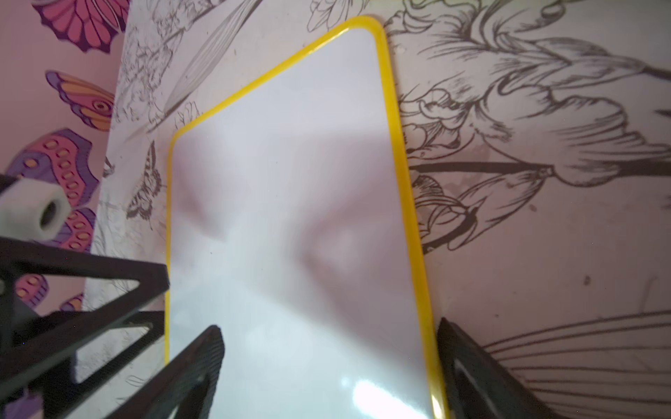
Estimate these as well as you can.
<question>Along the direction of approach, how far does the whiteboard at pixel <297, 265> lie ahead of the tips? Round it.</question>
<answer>The whiteboard at pixel <297, 265> is 5 cm ahead.</answer>
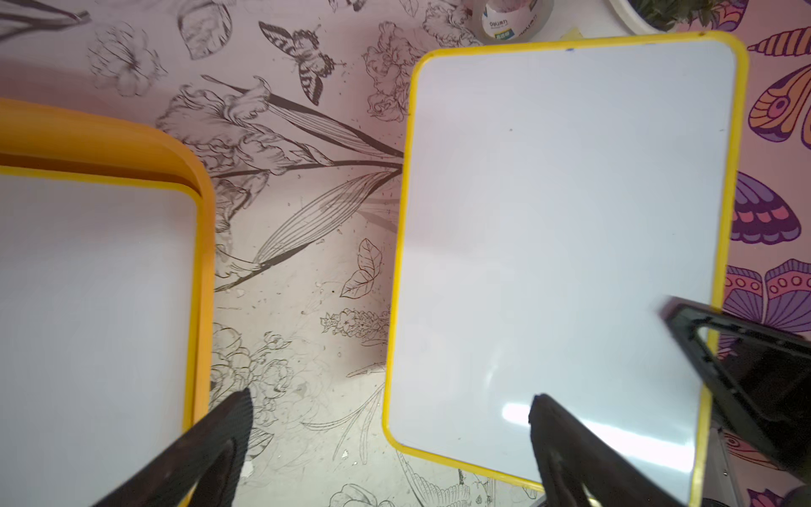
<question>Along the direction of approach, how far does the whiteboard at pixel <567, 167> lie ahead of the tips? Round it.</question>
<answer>The whiteboard at pixel <567, 167> is 13 cm ahead.</answer>
